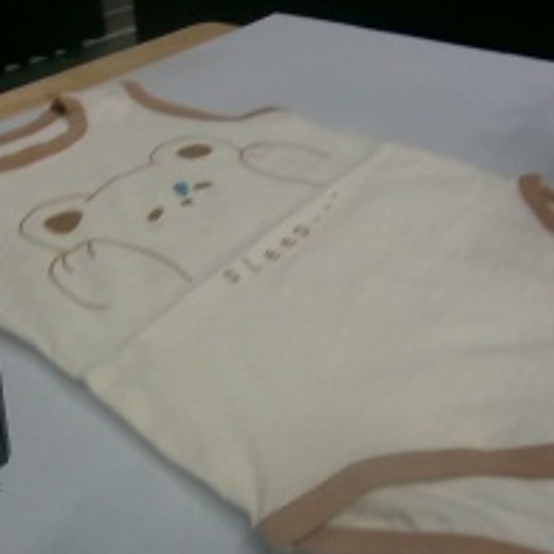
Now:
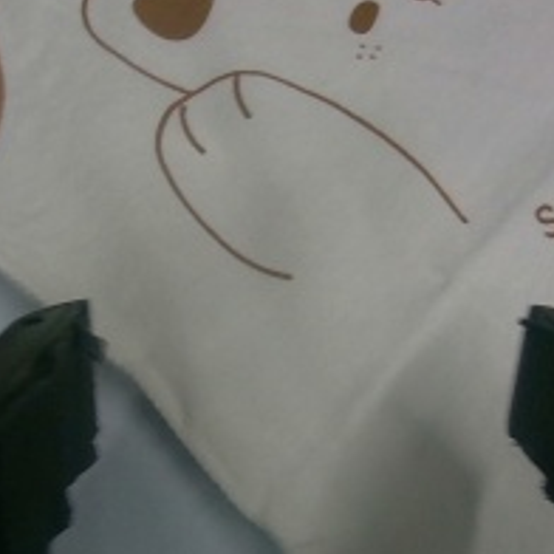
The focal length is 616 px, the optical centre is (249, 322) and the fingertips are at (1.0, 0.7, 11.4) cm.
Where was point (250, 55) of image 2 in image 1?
[97, 234]
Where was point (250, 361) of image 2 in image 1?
[84, 336]
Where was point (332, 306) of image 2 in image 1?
[123, 315]
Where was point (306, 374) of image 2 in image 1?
[108, 338]
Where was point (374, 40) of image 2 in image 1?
[158, 222]
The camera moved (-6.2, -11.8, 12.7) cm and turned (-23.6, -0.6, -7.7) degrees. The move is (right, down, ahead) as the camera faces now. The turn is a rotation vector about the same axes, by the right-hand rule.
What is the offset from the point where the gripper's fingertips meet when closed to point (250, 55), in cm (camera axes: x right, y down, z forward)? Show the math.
Match in image 1: (97, 234)
Lens distortion: small
Corrected for the turn = (97, 234) rotated by (23.6, 0.6, 7.7) degrees = (113, -82)
Disparity in x = 113 - 250 = -137 px
Pixels from centre = 113 - 249 = -136 px
Depth = (focal length * move right - pixels from centre * move ahead) / disparity = (616 * (-6.2) - (-136) * 12.7) / (-137) = (-3819.2 - (-1727.2)) / (-137) = -2092 / (-137) = 15.3 cm
Right of the camera = (x - centre x) * depth / focal length = (250 - 249) * 15.3 / 616 = 0.0 cm
Down from the camera = (y - centre y) * depth / focal length = (55 - 322) * 15.3 / 616 = -6.6 cm
From the fingertips = (right, down, depth) - fingertips = (0.0, -6.6, 15.3) - (1.0, 0.7, 11.4) = (-1.0, -7.3, 3.9) cm
If I closed now, would that point be between the fingertips? no
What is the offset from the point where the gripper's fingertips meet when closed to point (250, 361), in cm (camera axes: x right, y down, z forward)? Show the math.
Match in image 1: (84, 336)
Lens distortion: small
Corrected for the turn = (84, 336) rotated by (23.6, 0.6, 7.7) degrees = (95, 46)
Disparity in y = 46 - 361 = -315 px
Pixels from centre = 46 - 322 = -276 px
Depth = (focal length * move down - pixels from centre * move ahead) / disparity = (616 * (-11.8) - (-276) * 12.7) / (-315) = (-7268.8 - (-3505.2)) / (-315) = -3763.6 / (-315) = 11.9 cm
Right of the camera = (x - centre x) * depth / focal length = (250 - 249) * 11.9 / 616 = 0.0 cm
Down from the camera = (y - centre y) * depth / focal length = (361 - 322) * 11.9 / 616 = 0.8 cm
From the fingertips = (right, down, depth) - fingertips = (0.0, 0.8, 11.9) - (1.0, 0.7, 11.4) = (-1.0, 0.1, 0.5) cm
If I closed now, would that point be between the fingertips? maybe
